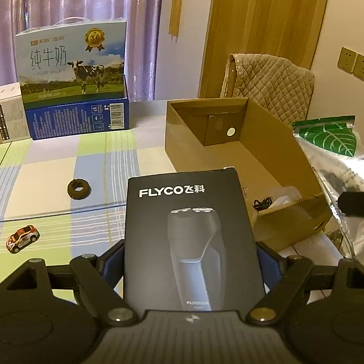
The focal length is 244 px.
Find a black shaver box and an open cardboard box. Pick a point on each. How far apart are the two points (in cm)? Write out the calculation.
Black shaver box: pixel (189, 237), depth: about 13.5 cm
Open cardboard box: pixel (267, 148), depth: about 54.2 cm
Difference in the image plane: about 21.0 cm
Depth difference = 54.2 - 13.5 = 40.7 cm
Straight-line distance = sqrt(difference in the image plane^2 + depth difference^2) = sqrt(21.0^2 + 40.7^2) = 45.8 cm
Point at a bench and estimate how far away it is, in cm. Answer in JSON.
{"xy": [36, 171], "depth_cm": 46.5}
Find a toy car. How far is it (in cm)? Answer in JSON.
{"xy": [22, 237], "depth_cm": 32.6}
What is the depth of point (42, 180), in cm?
44.9
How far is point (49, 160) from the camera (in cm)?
49.7
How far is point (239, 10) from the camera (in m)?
0.654
